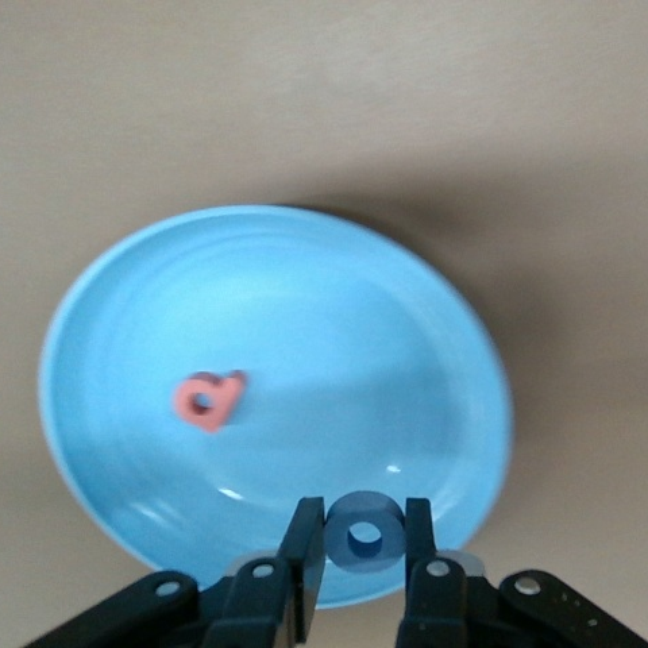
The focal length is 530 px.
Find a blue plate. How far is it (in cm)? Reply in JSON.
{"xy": [374, 392], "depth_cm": 23.3}
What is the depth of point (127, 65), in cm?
19.5
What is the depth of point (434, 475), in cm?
24.2
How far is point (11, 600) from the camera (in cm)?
28.8
